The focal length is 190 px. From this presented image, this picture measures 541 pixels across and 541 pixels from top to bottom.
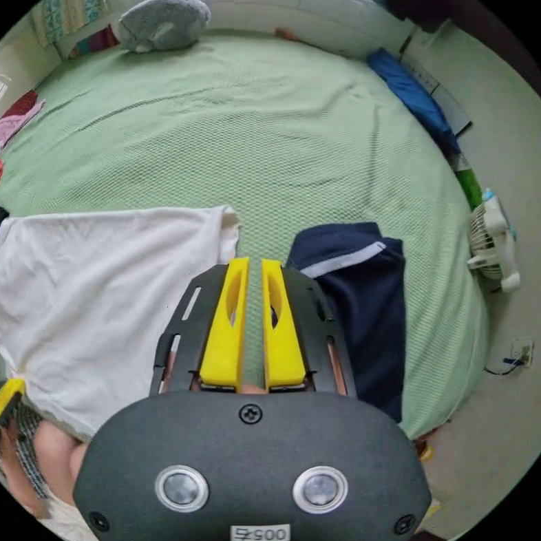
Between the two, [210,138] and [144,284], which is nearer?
[144,284]

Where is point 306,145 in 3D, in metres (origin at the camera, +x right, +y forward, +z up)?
(0.071, 0.313, 0.233)

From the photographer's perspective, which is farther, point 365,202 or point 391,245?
point 365,202

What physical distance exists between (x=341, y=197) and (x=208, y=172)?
218mm

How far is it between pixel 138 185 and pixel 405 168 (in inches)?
22.84

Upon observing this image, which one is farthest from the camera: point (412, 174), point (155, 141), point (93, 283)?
point (412, 174)

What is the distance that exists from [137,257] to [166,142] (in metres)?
0.211

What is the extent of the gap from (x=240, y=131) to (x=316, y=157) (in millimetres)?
146

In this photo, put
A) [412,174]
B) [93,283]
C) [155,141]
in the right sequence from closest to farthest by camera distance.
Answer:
[93,283] → [155,141] → [412,174]

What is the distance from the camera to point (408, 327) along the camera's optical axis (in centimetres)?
28.4

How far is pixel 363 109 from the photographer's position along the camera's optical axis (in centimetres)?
40.5

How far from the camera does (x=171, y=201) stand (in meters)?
0.248

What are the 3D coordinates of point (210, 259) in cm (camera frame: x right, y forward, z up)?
(-7.4, 22.9, 1.3)

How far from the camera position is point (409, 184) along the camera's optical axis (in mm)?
363

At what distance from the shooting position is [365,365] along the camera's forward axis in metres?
0.224

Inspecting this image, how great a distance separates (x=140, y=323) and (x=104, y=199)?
0.213 metres

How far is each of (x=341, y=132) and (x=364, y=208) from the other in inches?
7.98

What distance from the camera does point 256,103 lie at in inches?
12.87

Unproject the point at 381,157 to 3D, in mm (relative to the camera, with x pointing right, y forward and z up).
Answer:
(262, 359, 257)

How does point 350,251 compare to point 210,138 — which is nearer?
point 350,251

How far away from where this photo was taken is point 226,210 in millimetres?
245

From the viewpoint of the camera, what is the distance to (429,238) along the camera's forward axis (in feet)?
1.089

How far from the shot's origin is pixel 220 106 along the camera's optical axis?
312 mm
